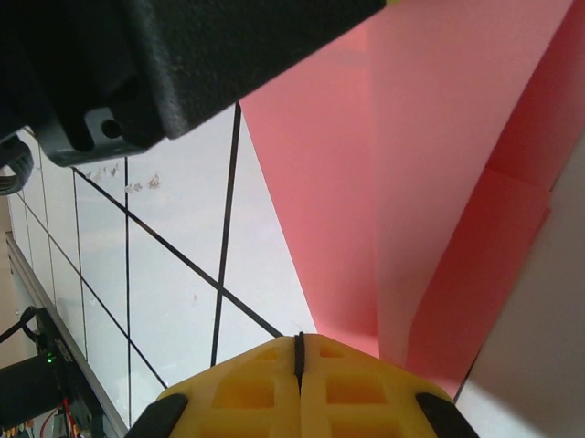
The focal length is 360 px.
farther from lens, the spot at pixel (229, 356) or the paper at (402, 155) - the spot at pixel (229, 356)
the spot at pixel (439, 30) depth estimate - 3.2 inches
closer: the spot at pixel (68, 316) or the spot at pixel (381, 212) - the spot at pixel (381, 212)
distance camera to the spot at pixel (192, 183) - 6.5 inches
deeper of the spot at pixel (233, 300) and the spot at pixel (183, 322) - the spot at pixel (183, 322)
